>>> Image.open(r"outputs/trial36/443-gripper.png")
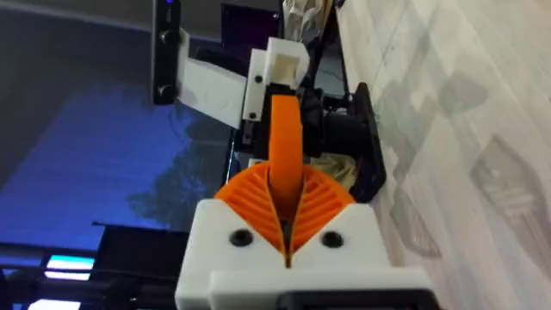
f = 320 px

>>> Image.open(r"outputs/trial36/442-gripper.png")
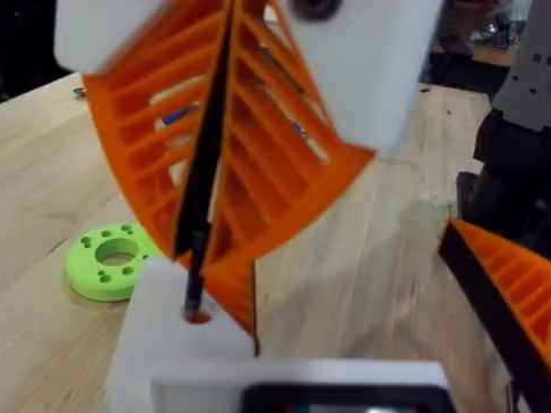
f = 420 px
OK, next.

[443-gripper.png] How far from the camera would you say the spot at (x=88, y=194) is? 230.5 centimeters
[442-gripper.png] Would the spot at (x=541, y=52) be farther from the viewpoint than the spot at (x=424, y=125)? no
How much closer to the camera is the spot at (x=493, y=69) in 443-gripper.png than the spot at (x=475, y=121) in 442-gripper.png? 51.9 centimeters
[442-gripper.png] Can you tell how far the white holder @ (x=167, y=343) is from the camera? 11.6 centimeters
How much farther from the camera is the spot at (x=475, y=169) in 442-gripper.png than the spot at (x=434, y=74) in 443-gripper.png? 28.8 centimeters
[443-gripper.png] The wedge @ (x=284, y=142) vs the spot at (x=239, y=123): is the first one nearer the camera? yes
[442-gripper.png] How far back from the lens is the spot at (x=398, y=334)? 36.0 centimeters
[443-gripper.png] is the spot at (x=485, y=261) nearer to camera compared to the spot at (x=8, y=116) yes
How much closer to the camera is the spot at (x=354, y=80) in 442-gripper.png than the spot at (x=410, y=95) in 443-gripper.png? 28.0 centimeters
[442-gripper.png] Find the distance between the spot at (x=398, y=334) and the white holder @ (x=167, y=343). 28.7 centimeters
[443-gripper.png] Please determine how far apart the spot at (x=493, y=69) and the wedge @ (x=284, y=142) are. 19.5 centimeters
